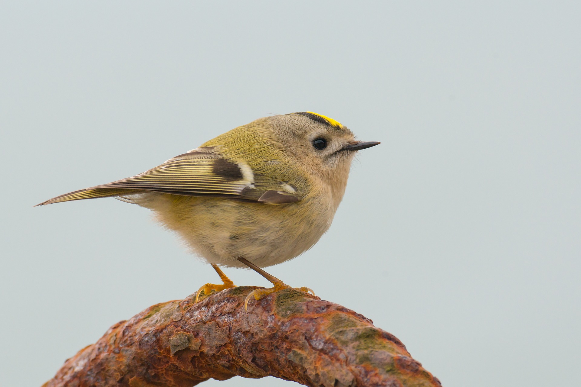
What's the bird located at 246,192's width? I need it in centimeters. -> I'd say 4.3 centimeters.
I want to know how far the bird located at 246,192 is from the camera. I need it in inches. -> Close to 7.5 inches.
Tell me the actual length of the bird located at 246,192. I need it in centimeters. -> About 8.9 centimeters.
